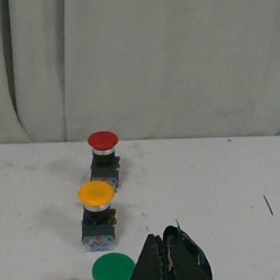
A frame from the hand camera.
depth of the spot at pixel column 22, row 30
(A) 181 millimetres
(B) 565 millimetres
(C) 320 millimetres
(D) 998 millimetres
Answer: (B)
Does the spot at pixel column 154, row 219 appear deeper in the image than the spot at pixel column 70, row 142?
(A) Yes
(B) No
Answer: (B)
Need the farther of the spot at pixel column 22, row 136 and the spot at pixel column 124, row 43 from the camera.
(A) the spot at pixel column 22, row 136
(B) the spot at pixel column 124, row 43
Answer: (A)
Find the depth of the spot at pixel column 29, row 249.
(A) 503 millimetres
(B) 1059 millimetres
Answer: (A)
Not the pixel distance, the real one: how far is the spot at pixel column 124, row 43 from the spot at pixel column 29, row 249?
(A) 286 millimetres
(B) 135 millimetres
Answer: (A)
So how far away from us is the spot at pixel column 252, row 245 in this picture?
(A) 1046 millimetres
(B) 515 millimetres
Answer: (B)
